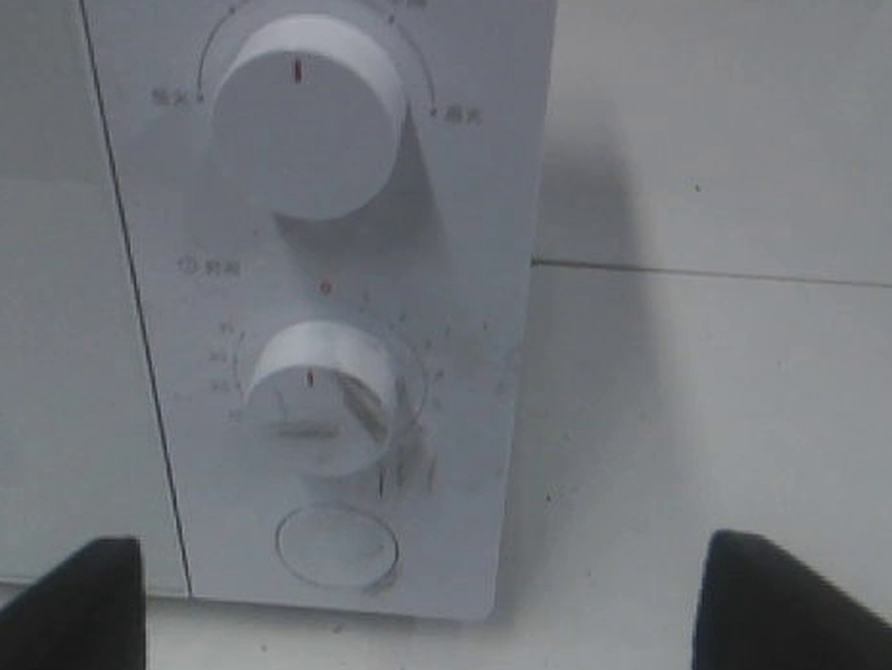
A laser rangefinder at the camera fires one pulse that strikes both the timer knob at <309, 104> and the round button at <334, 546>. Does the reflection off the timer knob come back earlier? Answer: yes
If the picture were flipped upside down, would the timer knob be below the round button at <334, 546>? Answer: yes
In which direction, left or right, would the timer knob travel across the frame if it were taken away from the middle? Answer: left
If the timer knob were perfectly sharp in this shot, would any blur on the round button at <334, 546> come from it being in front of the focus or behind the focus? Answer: behind the focus
